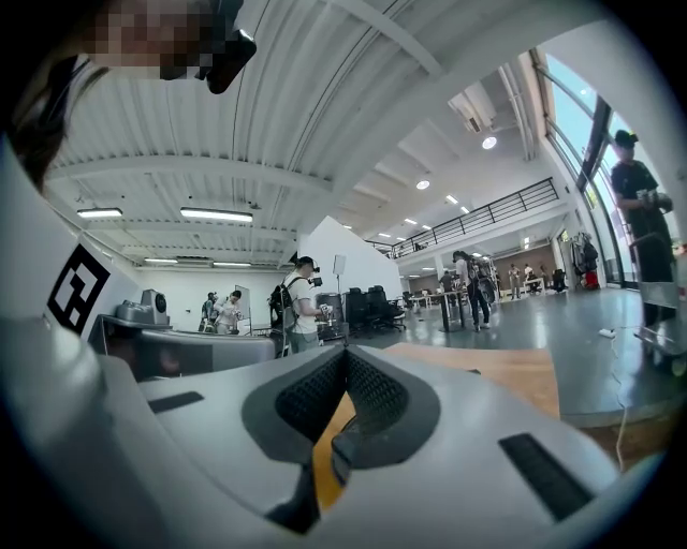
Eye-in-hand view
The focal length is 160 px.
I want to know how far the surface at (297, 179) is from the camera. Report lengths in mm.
That's 2063 millimetres.
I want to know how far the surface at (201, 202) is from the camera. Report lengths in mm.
That's 2233 millimetres.
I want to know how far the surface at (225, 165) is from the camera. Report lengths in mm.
That's 1570 millimetres.
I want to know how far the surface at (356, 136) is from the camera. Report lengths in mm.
That's 1617 millimetres.
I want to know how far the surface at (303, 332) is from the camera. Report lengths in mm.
That's 1565 millimetres.
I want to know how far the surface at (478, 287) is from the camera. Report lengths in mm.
That's 2469 millimetres.
